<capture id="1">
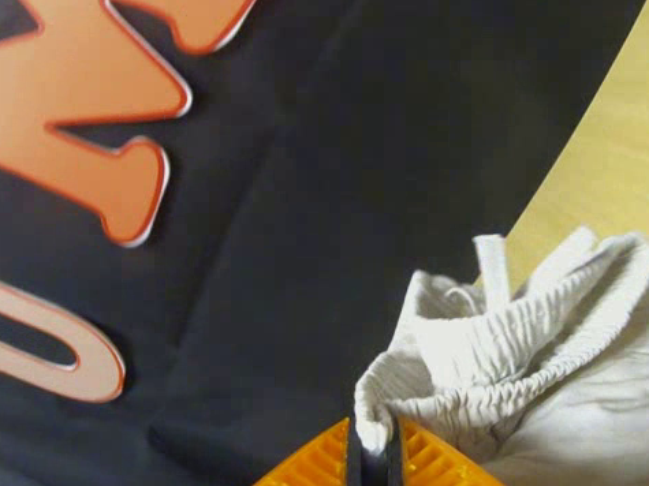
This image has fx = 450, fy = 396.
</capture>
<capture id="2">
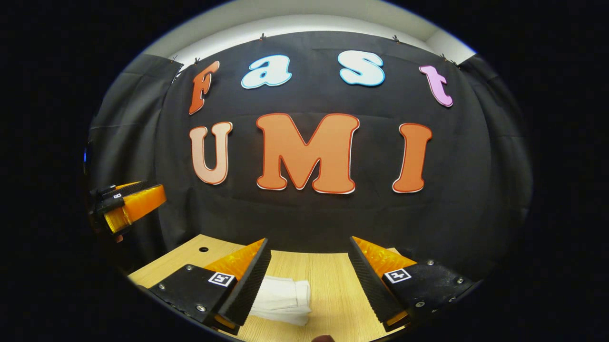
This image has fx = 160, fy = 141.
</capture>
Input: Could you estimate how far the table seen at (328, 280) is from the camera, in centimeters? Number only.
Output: 44.8
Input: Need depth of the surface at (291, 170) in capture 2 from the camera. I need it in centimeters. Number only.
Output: 53.0
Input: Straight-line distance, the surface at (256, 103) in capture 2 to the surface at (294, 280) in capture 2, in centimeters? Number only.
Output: 79.0
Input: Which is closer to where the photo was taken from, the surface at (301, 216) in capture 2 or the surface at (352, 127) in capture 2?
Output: surface at (352, 127) in capture 2
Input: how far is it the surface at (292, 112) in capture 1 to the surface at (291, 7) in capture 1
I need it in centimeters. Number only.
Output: 11.9
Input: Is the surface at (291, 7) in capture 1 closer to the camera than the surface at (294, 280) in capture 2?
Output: Yep.
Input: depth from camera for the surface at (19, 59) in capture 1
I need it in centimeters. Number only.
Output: 33.8
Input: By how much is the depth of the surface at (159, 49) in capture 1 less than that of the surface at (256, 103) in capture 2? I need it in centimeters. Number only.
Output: 15.3
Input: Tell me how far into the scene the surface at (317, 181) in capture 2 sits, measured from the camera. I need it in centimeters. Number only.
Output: 52.8
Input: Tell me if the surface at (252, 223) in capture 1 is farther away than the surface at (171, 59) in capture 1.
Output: Yep.
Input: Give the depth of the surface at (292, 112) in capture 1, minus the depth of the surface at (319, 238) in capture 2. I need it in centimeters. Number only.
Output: -18.1
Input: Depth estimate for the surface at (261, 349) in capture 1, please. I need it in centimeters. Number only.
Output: 59.0
